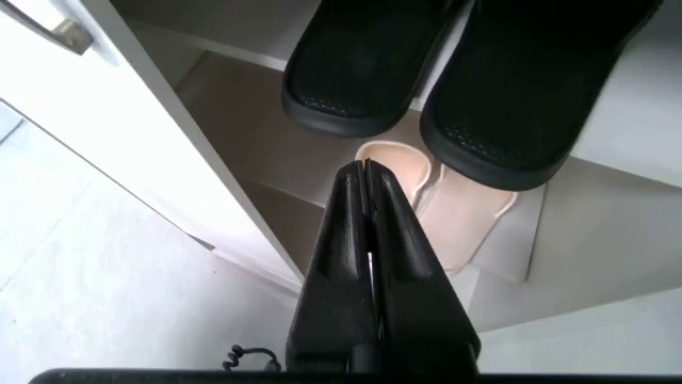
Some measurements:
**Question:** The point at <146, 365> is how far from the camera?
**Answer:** Maybe 73 centimeters.

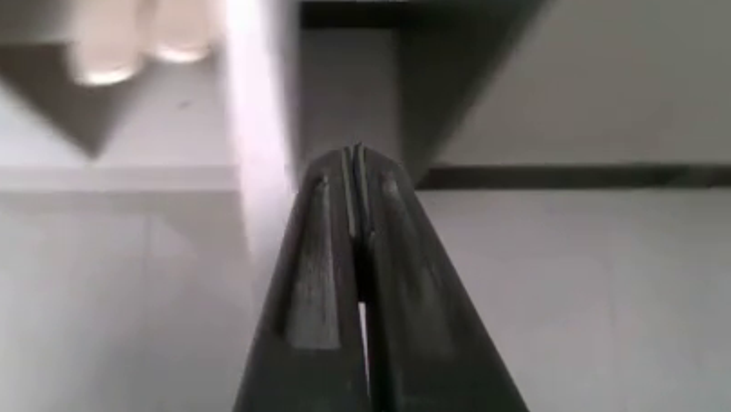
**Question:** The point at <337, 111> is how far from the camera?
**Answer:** Maybe 106 centimeters.

